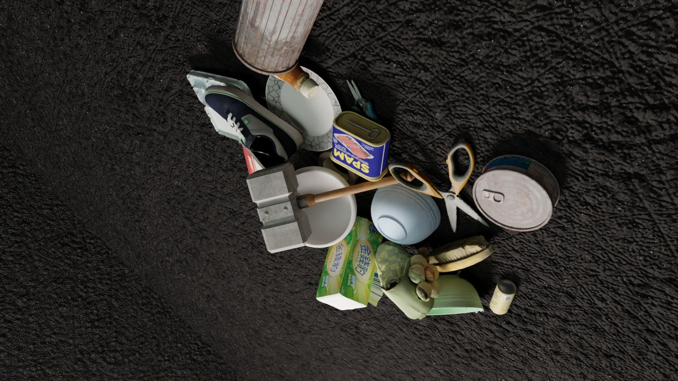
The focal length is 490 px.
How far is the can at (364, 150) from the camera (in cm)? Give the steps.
Opposite edges: (360, 115), (360, 176)
True size ≈ 11.5 cm
Apparent size = 176 - 115 = 61 px
Distance from the camera = focal length × true size / apparent size = 490 × 11.5 / 61 = 92.4 cm
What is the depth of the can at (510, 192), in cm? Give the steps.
Opposite edges: (472, 192), (559, 192)
True size ≈ 14.5 cm
Apparent size = 559 - 472 = 87 px
Distance from the camera = focal length × true size / apparent size = 490 × 14.5 / 87 = 81.7 cm
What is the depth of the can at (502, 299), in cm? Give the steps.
Opposite edges: (509, 280), (495, 314)
True size ≈ 7.6 cm
Apparent size = √((509 - 495)² + (314 - 280)²) = 37 px
Distance from the camera = focal length × true size / apparent size = 490 × 7.6 / 37 = 100.6 cm
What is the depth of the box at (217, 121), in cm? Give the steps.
Opposite edges: (186, 78), (250, 91)
True size ≈ 15.0 cm
Apparent size = √((250 - 186)² + (91 - 78)²) = 65 px
Distance from the camera = focal length × true size / apparent size = 490 × 15.0 / 65 = 113.1 cm
